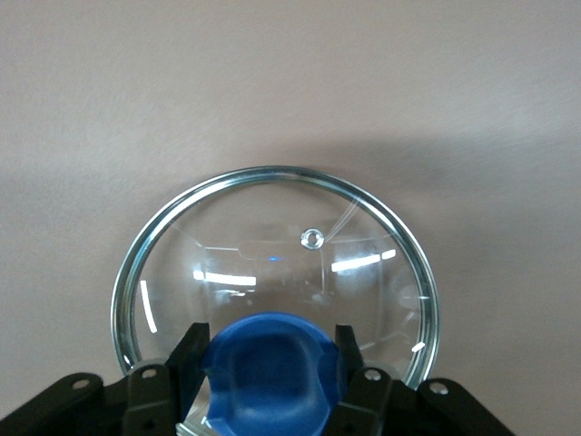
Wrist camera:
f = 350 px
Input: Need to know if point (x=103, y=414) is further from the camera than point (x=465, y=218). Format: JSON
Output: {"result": false}
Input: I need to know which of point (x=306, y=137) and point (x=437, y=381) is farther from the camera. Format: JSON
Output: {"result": "point (x=306, y=137)"}
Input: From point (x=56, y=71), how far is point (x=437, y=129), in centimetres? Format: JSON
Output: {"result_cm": 20.9}
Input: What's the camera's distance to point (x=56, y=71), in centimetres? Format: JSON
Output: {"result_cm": 18.6}
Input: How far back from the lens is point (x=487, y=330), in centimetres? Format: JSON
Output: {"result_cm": 21.8}
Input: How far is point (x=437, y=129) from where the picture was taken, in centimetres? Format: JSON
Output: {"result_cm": 19.7}
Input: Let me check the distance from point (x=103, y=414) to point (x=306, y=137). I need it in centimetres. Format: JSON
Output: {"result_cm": 15.3}
